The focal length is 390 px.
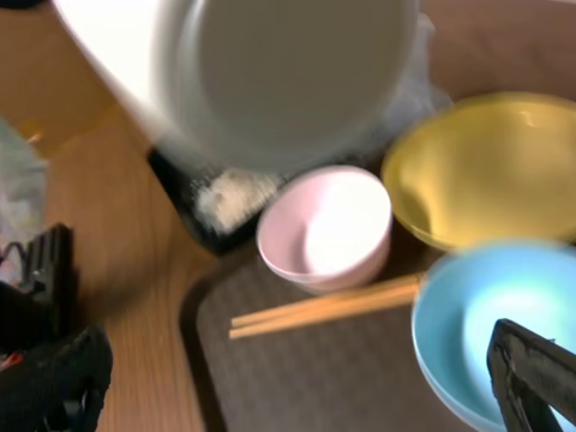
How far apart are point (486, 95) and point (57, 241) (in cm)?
62.0

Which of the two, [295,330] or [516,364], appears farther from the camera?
[295,330]

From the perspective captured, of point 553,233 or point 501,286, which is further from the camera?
point 553,233

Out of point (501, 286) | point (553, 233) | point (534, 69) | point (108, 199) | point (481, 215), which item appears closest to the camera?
point (501, 286)

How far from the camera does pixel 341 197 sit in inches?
14.31

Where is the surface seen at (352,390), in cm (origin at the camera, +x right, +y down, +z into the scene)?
(4.6, 12.6, 28.0)

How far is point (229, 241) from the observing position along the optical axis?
42.9 centimetres

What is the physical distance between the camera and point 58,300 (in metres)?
0.49

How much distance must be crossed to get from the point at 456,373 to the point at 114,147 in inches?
28.95

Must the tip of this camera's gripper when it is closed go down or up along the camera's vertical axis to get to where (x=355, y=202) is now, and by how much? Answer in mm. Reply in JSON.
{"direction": "up", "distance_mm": 47}

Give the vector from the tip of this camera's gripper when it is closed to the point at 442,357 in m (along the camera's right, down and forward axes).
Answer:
(0.099, 0.057, 0.155)

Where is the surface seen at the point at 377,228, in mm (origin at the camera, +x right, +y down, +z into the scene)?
(80, 11, 346)

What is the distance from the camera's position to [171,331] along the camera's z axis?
39.0cm

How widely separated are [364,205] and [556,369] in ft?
0.93

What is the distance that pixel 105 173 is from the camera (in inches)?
28.03

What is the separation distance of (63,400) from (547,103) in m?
0.42

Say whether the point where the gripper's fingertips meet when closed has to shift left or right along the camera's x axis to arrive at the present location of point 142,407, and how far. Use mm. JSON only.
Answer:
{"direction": "left", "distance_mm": 130}

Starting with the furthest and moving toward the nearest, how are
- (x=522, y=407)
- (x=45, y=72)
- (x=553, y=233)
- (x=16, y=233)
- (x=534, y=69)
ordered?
1. (x=16, y=233)
2. (x=45, y=72)
3. (x=534, y=69)
4. (x=553, y=233)
5. (x=522, y=407)

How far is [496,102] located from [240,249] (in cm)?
30.1

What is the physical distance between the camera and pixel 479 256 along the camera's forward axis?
0.25 meters

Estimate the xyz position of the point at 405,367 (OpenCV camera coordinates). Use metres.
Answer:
(0.083, 0.108, 0.275)

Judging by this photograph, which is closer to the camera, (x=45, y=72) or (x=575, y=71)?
(x=575, y=71)

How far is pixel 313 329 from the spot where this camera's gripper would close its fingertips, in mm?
239

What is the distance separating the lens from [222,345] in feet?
1.16

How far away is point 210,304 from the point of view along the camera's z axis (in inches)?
15.40

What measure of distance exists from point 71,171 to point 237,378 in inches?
25.75

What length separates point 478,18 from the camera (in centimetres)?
54.0
